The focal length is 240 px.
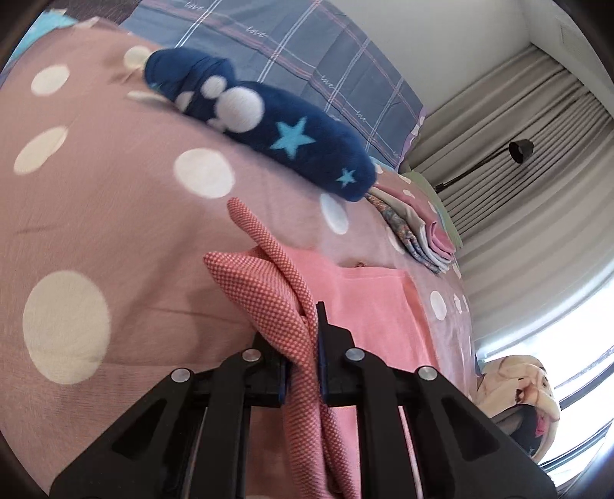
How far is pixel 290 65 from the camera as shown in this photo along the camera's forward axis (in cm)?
65.4

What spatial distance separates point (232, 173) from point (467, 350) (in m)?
0.732

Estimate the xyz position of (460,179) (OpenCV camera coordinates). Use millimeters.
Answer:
(978, -444, 1195)

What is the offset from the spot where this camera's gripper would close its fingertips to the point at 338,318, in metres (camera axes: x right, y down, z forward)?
(0.036, 0.037, 0.108)

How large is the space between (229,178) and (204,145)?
5.4 centimetres

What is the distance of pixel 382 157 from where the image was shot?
1.133 meters

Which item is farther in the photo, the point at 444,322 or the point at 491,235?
the point at 491,235

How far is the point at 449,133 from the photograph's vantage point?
1245mm

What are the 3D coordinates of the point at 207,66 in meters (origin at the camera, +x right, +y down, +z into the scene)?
(-0.121, -0.226, 0.208)

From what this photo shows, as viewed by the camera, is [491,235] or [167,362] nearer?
[167,362]

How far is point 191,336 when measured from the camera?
0.131 m

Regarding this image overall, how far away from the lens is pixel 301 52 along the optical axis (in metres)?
0.643

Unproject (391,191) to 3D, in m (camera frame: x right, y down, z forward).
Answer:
(0.221, -0.149, 0.561)

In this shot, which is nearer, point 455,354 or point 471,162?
point 455,354

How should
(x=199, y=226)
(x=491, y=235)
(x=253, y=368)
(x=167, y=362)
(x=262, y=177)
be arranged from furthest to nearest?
(x=491, y=235) > (x=262, y=177) > (x=199, y=226) > (x=167, y=362) > (x=253, y=368)

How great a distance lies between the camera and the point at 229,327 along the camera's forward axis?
154 mm

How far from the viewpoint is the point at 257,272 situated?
0.306 ft

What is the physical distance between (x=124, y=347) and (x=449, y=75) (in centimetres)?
186.5

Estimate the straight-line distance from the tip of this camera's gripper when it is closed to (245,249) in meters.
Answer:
0.095

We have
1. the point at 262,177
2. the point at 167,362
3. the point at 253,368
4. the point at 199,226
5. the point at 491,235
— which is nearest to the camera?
the point at 253,368

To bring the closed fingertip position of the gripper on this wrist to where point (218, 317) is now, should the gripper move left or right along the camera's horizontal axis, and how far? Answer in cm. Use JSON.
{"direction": "left", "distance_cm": 6.0}

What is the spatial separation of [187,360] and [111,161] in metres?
0.178

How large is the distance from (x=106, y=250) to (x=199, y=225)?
82 millimetres

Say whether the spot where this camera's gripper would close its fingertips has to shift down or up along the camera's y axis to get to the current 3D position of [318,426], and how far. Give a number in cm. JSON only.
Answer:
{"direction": "down", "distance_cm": 3.4}

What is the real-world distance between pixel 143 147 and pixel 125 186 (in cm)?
5.7

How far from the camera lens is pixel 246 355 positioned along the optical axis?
0.257ft

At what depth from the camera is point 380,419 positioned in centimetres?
4.8
